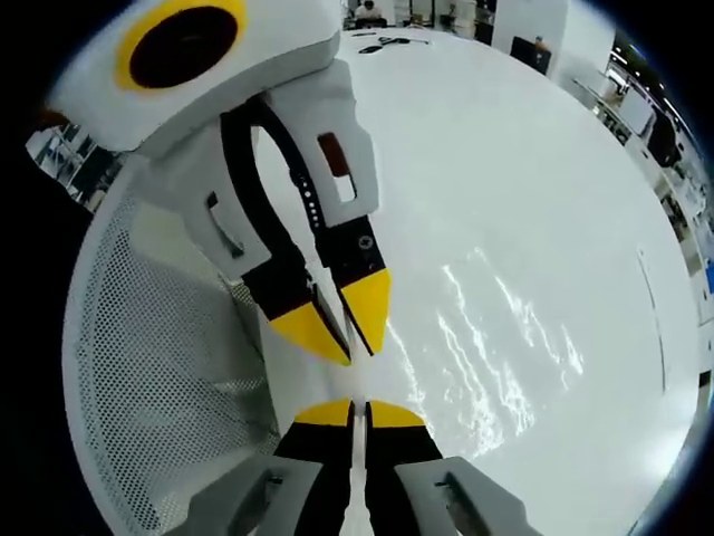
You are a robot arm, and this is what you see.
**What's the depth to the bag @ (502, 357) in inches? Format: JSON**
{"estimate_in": 7}

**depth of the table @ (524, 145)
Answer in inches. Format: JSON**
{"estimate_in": 10}

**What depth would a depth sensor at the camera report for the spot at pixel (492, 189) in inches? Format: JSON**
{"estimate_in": 9}

